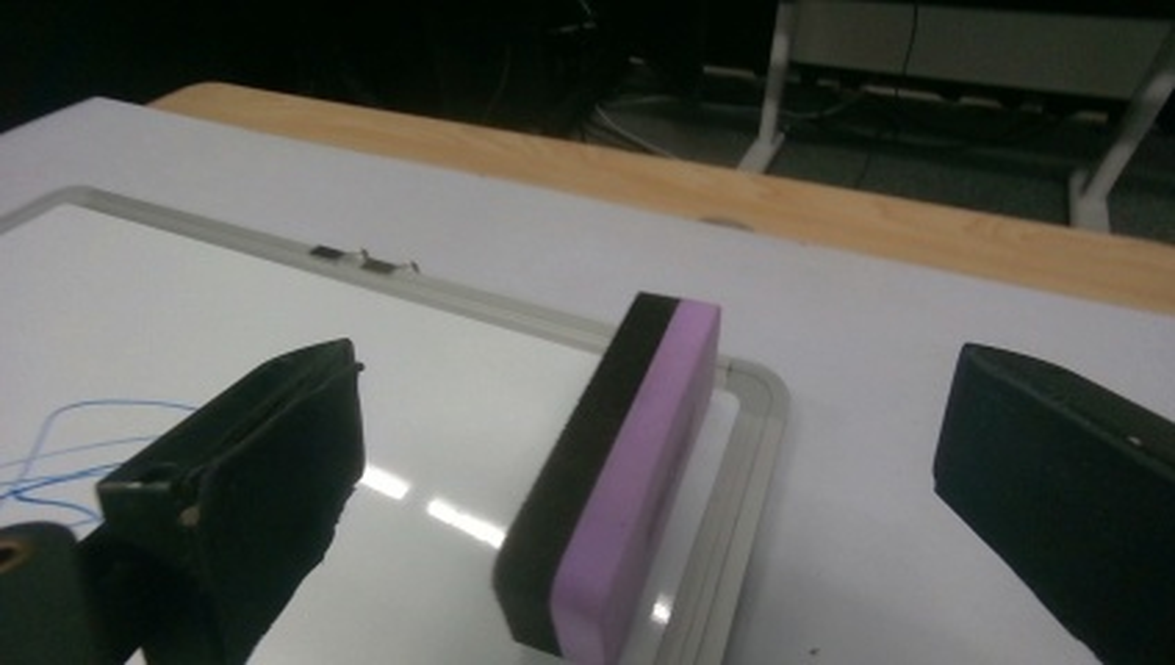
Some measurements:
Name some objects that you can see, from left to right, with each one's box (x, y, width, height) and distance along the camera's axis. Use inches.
- small whiteboard: [0, 191, 787, 471], 11.2 in
- purple whiteboard eraser: [493, 294, 228, 371], 5.4 in

